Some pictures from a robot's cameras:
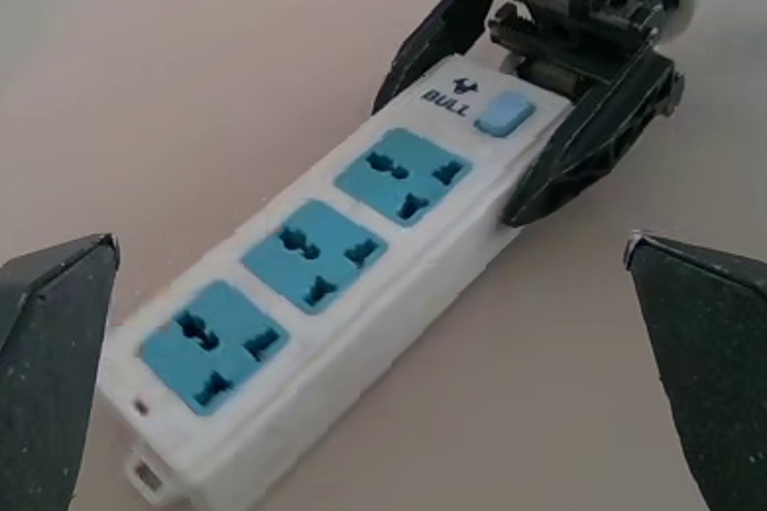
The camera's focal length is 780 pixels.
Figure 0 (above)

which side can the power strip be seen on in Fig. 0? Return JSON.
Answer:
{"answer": "left"}
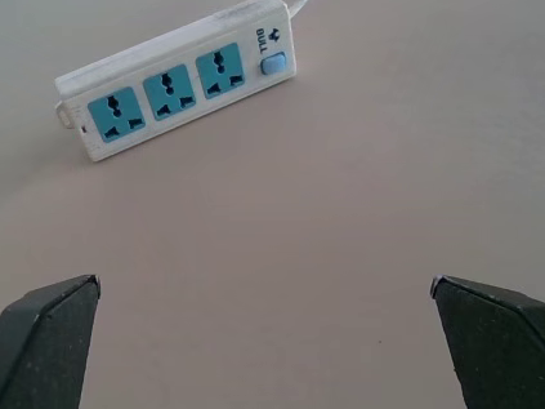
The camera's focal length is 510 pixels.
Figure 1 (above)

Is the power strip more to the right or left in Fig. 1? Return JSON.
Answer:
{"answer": "left"}
